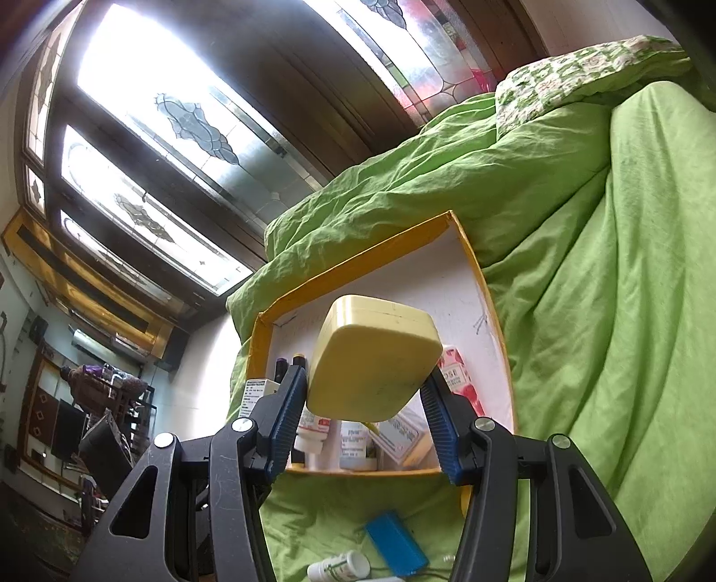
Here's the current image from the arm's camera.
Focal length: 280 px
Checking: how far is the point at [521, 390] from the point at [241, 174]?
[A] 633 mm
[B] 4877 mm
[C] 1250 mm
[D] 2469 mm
[C] 1250 mm

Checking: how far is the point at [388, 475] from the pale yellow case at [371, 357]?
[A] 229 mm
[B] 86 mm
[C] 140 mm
[C] 140 mm

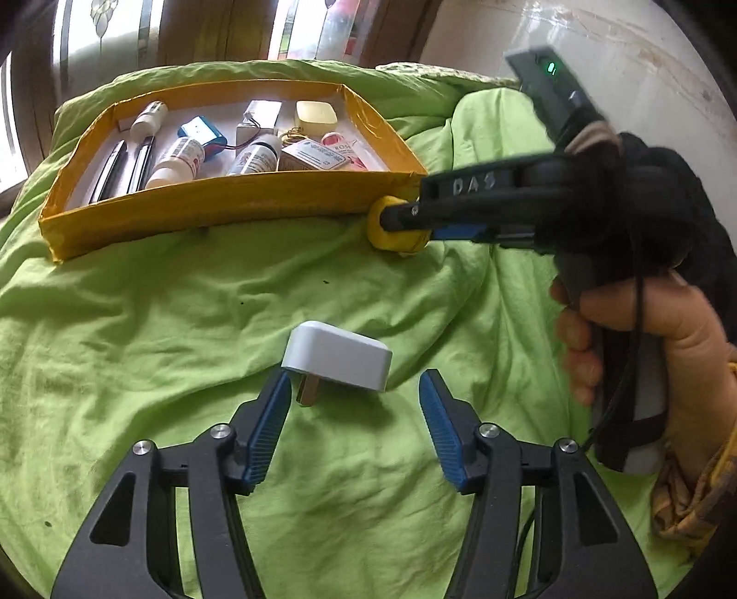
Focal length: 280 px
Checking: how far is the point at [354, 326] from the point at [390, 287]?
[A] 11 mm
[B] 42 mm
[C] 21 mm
[B] 42 mm

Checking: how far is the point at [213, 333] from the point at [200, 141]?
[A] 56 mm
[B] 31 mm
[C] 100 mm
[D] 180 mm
[D] 180 mm

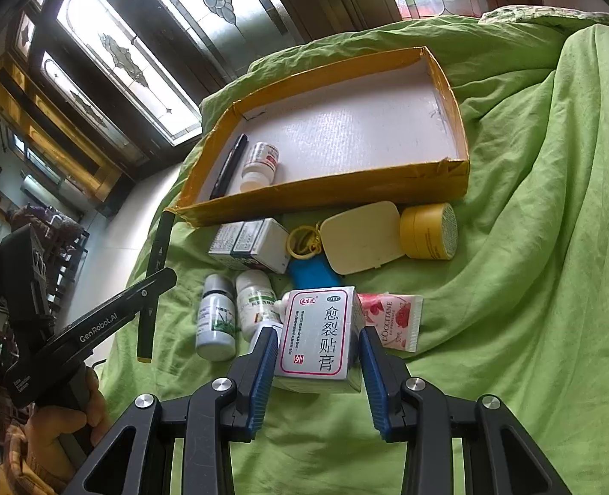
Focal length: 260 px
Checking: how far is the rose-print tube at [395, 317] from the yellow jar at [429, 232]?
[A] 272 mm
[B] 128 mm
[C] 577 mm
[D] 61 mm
[D] 61 mm

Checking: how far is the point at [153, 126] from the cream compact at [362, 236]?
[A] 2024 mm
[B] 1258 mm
[A] 2024 mm

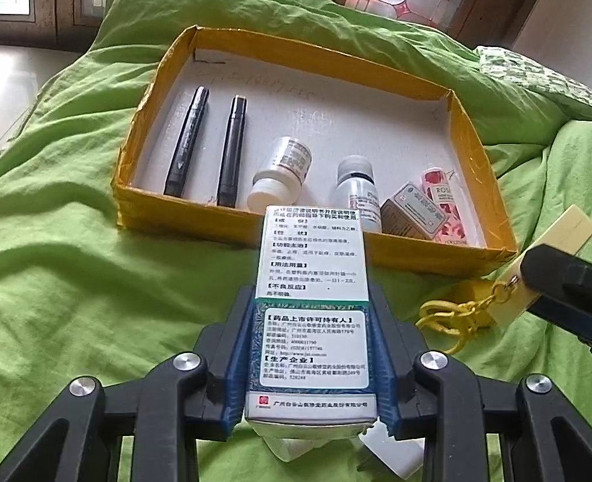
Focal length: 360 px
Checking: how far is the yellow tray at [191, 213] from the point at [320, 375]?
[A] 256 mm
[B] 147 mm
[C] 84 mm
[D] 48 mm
[B] 147 mm

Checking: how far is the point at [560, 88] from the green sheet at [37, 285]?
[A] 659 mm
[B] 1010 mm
[A] 659 mm

